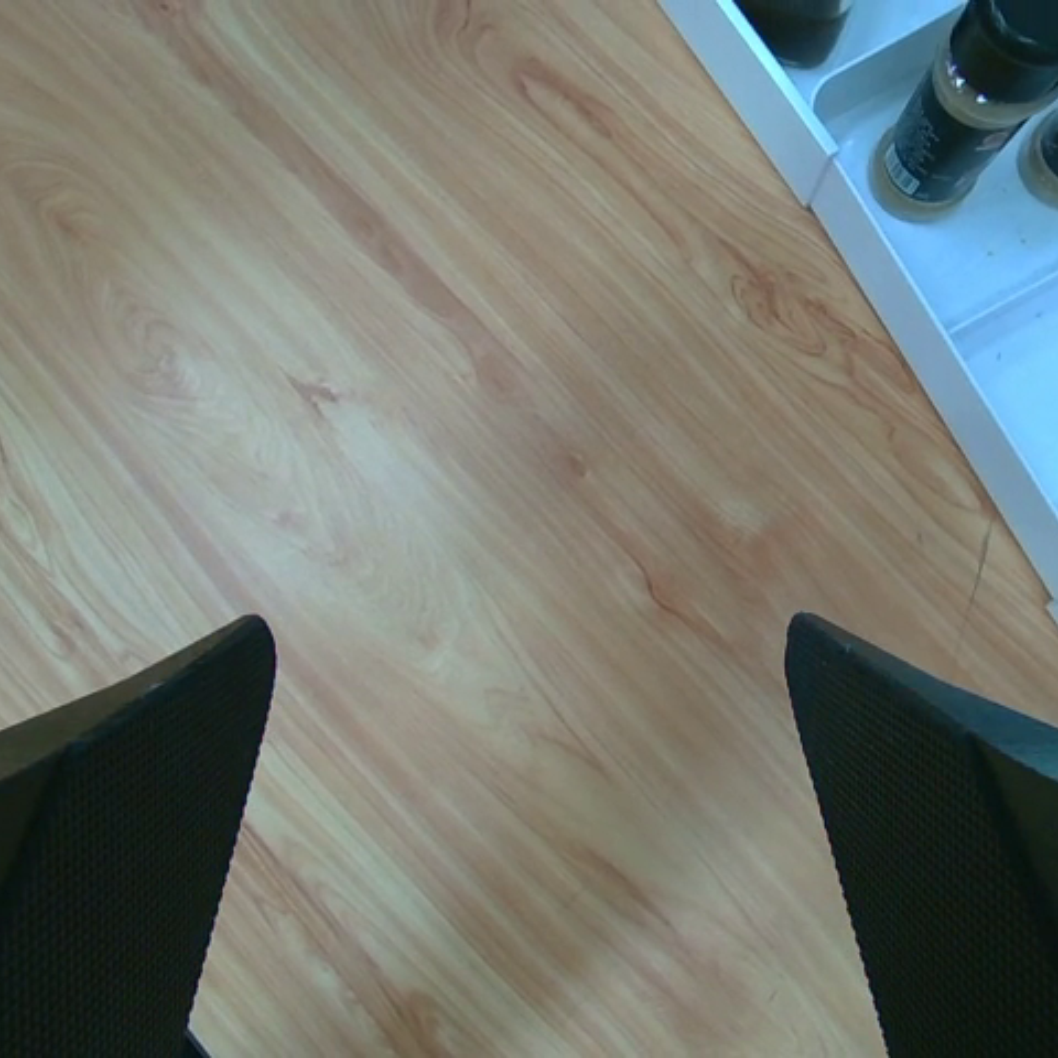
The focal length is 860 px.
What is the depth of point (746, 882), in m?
0.318
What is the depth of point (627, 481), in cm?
33.7
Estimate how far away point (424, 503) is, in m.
0.342
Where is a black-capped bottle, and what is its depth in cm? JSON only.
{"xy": [1010, 56], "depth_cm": 23.7}
